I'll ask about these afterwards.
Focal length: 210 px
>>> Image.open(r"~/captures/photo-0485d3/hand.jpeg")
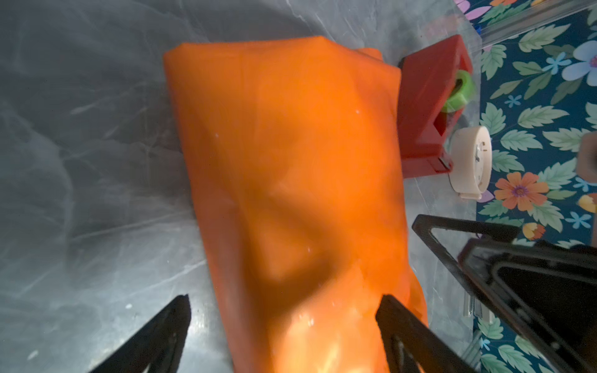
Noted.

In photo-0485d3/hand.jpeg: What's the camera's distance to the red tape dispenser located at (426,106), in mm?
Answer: 239
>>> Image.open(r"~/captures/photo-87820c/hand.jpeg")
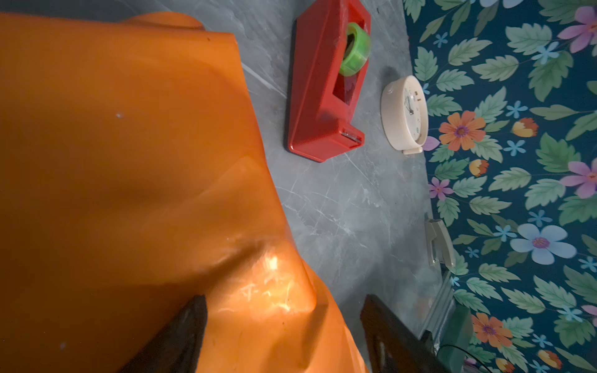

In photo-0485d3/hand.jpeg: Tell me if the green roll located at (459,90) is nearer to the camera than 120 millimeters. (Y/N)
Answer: N
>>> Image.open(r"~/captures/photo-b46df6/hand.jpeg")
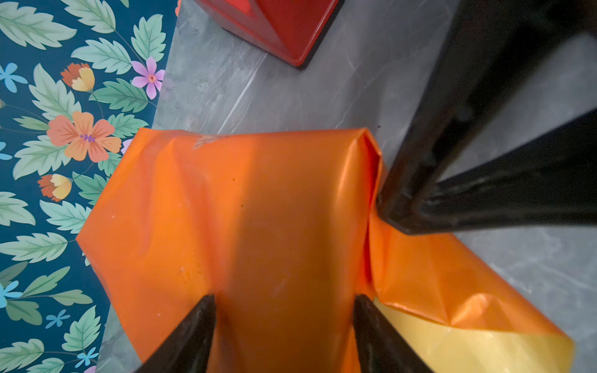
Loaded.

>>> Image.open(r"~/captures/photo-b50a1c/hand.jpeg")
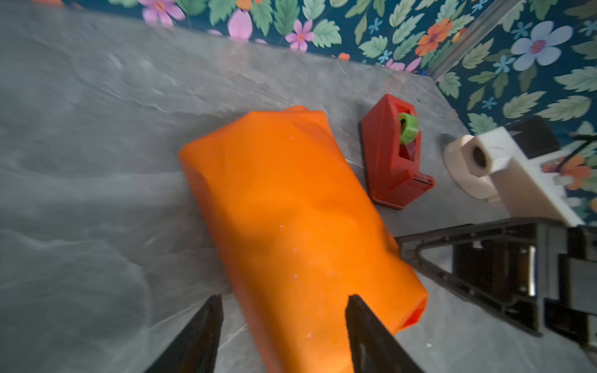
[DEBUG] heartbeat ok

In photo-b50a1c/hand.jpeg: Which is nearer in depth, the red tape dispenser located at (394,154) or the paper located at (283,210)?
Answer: paper
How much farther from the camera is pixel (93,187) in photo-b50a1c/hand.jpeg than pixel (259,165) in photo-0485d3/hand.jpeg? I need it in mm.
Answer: 97
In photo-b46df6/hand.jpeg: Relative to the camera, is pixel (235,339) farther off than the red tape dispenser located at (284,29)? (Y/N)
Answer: N
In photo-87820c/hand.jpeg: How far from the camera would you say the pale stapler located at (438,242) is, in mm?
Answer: 481
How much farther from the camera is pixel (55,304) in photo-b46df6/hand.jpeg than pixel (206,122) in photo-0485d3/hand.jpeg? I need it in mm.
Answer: 259
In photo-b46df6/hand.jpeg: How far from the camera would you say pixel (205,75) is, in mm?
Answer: 271
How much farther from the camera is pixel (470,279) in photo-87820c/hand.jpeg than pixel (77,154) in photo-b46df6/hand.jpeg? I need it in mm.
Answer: 247
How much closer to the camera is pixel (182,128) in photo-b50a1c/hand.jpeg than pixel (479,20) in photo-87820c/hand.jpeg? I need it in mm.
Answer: 196
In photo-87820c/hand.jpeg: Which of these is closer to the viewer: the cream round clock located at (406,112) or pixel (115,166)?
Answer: pixel (115,166)
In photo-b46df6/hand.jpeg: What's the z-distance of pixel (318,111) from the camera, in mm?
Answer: 161
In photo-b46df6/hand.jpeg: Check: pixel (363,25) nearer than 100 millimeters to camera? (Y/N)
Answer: N
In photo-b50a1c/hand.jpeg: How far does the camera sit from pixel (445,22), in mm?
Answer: 509
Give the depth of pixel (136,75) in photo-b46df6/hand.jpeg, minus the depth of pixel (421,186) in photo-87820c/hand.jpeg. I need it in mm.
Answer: -140
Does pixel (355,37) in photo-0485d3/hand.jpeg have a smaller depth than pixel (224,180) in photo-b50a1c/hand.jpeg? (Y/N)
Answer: N
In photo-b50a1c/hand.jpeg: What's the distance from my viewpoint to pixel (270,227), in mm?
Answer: 148
